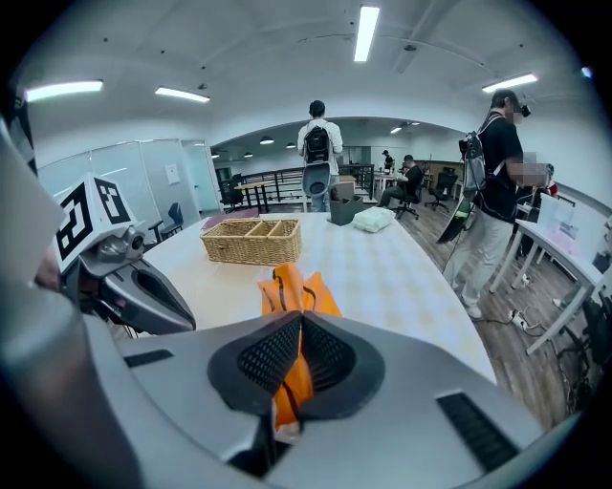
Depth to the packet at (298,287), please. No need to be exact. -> approx. 12 cm
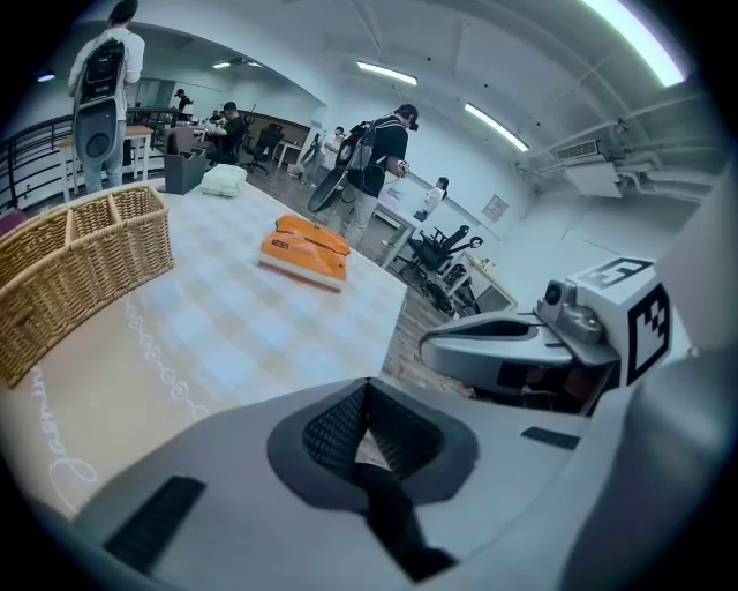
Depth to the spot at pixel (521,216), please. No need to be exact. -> approx. 306 cm
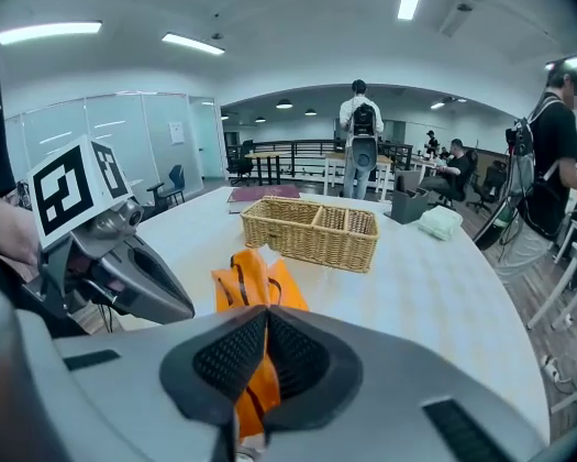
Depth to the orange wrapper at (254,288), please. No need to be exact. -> approx. 12 cm
